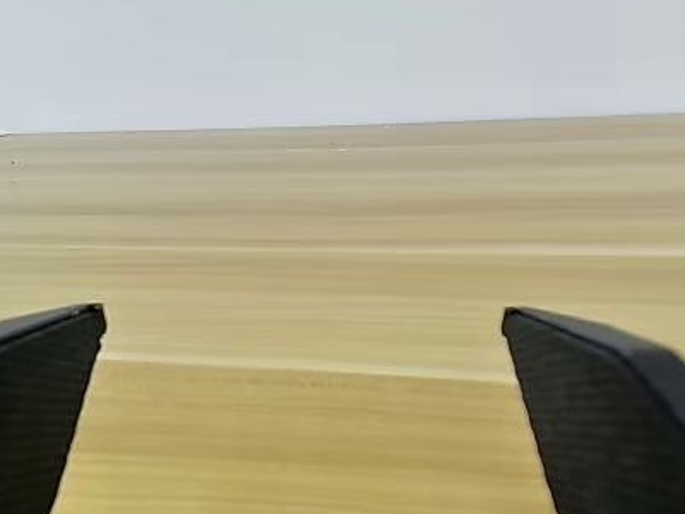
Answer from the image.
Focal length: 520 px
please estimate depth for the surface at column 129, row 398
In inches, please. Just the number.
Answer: 7.2
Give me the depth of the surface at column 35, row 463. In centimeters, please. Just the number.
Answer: 7.2
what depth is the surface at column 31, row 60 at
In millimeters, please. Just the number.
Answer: 560
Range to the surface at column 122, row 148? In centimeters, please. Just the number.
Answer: 52.8
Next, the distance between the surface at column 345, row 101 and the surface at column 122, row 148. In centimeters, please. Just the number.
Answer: 24.3
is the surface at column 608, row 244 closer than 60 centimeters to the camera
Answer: yes
